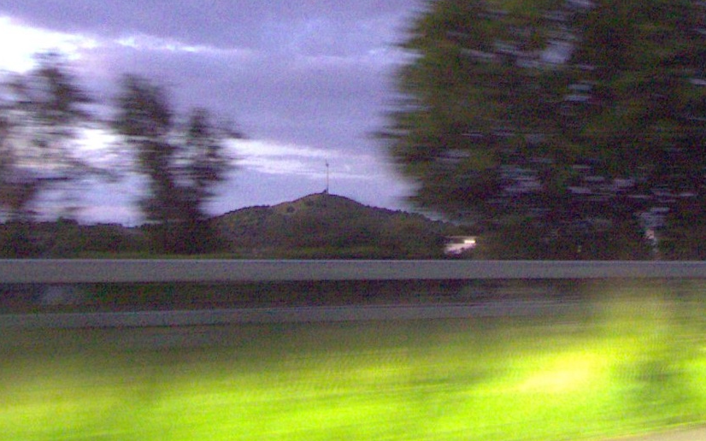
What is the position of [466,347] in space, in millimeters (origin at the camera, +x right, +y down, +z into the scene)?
(1063, 1144, 7793)

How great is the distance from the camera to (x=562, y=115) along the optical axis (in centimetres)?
2241

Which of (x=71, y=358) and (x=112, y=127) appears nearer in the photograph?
(x=71, y=358)

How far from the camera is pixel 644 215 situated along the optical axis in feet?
84.2

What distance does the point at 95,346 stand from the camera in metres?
6.78

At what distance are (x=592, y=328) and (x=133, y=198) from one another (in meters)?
31.1

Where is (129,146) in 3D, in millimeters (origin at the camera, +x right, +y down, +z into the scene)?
(-8881, -2867, 35711)

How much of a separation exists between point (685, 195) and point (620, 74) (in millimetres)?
6615

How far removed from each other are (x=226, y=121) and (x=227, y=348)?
1259 inches

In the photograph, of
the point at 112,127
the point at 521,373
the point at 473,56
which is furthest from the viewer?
the point at 112,127

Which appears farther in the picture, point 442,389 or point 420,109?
point 420,109

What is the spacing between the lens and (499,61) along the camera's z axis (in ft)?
71.7

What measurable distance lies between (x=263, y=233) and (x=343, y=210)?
9.37 meters

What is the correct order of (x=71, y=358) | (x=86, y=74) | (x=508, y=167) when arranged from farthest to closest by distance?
(x=86, y=74) → (x=508, y=167) → (x=71, y=358)

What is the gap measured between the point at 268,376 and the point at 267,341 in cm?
72

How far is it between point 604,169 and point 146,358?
61.4 ft

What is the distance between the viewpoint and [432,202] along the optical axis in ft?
79.0

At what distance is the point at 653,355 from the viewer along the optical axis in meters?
7.93

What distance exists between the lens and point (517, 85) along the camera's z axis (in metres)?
24.7

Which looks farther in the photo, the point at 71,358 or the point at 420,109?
the point at 420,109

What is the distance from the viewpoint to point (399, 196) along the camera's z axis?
23671 mm

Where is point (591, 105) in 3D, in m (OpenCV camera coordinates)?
(6.61, -3.08, 22.78)

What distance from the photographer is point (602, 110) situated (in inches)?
875
